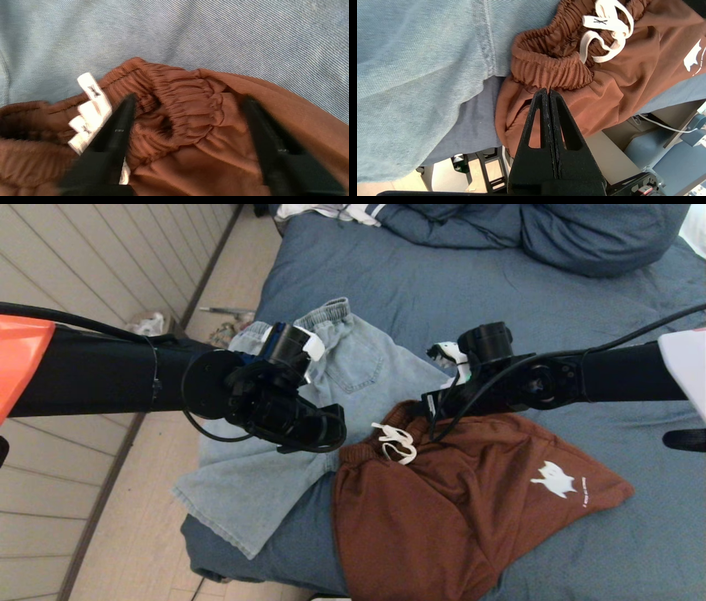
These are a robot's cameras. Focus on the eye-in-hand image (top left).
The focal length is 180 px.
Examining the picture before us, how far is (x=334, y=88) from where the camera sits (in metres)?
0.126

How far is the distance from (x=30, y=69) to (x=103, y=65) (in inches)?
3.36

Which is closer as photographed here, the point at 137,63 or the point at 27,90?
the point at 137,63

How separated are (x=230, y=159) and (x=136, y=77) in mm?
90

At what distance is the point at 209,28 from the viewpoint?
0.457ft

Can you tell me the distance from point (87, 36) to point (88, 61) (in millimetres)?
24

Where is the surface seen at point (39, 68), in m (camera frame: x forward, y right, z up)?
(0.184, -0.144, 0.031)

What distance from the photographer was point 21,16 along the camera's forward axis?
0.169m

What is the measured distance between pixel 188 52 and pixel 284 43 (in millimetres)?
72

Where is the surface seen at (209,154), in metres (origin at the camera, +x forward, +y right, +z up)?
(0.131, 0.025, -0.042)

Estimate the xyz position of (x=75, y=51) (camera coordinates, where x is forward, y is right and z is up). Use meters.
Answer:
(0.173, -0.099, 0.047)

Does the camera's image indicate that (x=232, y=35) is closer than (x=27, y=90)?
Yes

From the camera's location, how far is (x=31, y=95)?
0.192 m

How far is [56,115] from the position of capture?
16.0 centimetres

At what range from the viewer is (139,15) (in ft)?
0.489

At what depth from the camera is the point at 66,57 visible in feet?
0.578

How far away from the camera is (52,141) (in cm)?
16.0

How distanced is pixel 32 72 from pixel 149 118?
0.147 meters

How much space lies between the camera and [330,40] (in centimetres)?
12.0

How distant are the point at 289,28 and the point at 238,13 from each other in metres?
0.038

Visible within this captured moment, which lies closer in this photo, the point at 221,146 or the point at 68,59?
the point at 221,146
